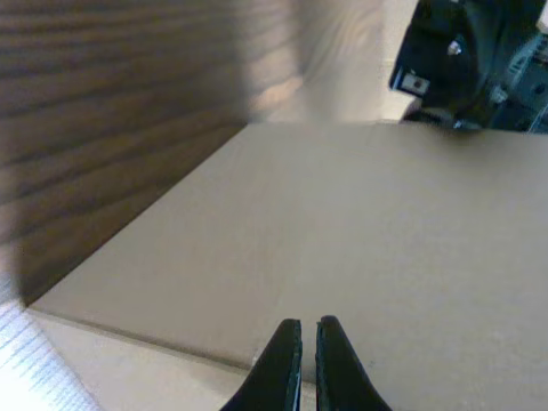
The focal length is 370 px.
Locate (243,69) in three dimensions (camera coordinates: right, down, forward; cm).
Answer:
(-2.2, -10.1, 27.7)

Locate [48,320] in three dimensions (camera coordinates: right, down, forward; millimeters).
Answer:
(-82, 42, 142)

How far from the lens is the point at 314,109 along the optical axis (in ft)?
1.388

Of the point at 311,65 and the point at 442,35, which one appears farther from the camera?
the point at 311,65

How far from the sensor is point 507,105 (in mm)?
217

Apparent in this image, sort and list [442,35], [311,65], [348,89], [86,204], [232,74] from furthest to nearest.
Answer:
[348,89] → [311,65] → [232,74] → [442,35] → [86,204]

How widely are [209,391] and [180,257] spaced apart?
0.053 m

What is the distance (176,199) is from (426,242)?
0.421 feet

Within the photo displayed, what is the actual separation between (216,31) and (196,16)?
2.1 centimetres

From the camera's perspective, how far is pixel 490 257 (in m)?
0.119

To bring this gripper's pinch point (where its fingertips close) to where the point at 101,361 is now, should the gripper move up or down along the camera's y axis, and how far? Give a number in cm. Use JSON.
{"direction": "down", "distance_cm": 2.3}

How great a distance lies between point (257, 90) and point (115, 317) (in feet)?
0.710

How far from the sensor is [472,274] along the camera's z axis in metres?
0.114

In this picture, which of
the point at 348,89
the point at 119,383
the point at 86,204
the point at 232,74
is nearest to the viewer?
the point at 119,383

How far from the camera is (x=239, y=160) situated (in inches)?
8.92

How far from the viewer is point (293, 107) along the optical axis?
0.370 meters

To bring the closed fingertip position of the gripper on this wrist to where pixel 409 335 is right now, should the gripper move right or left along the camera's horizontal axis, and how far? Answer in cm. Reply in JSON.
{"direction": "right", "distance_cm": 3.0}

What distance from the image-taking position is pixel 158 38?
0.645 ft

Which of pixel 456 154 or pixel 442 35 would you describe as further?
pixel 442 35

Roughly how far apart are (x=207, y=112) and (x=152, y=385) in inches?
6.42

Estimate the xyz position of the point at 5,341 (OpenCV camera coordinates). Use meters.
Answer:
(-0.097, 0.050, 0.142)

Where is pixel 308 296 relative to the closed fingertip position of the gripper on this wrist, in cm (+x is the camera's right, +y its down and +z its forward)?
(0.4, -0.5, 2.2)

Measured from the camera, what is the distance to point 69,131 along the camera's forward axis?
6.20 inches

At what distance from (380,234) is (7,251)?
0.446 feet

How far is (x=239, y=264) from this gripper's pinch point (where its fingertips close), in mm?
48

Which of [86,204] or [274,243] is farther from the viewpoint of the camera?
[86,204]

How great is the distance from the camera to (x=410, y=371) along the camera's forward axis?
91mm
